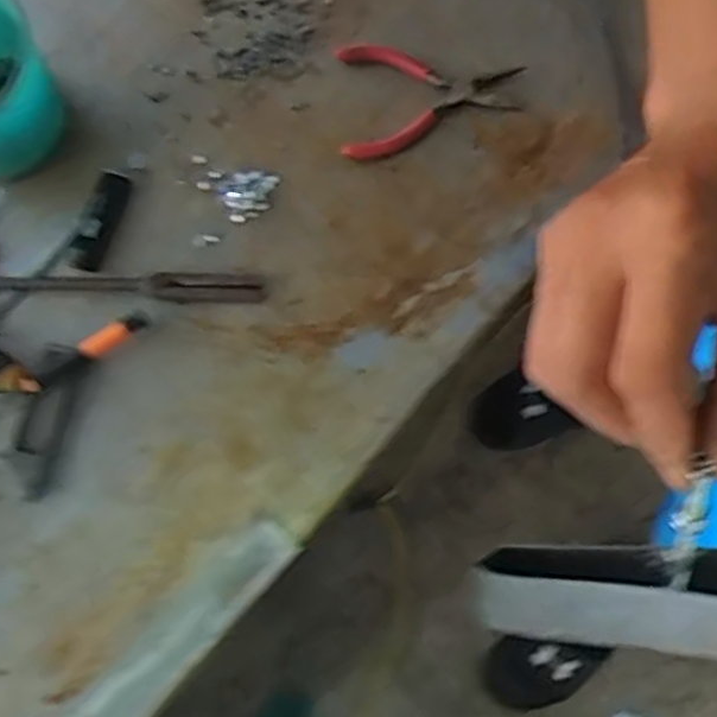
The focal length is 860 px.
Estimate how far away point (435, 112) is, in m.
0.672
